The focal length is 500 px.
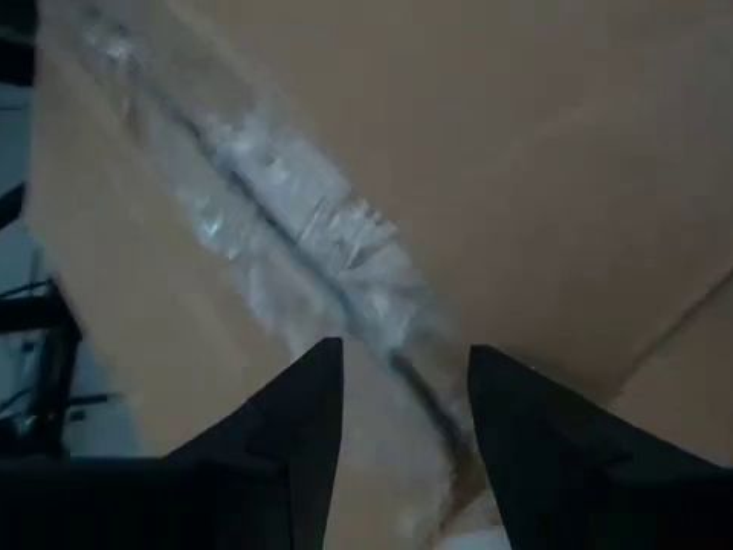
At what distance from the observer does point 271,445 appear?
62mm

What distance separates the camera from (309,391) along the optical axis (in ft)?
0.255

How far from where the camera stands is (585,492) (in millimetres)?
62

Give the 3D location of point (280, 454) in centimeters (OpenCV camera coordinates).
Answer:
(-1.1, 2.2, 6.0)

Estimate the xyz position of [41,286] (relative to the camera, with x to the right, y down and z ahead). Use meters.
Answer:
(-0.431, 0.015, 0.652)

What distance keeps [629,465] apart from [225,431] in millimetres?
51

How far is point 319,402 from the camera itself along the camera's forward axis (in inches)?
3.02

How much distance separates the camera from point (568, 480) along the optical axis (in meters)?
0.067

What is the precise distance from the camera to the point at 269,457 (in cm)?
5.9

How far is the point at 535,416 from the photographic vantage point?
0.076m

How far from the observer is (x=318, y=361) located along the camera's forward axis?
0.301ft

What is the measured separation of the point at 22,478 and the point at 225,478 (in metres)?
0.014

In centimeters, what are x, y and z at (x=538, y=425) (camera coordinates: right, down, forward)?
(2.6, 2.3, 7.5)

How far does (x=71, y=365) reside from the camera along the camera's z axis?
0.733 metres
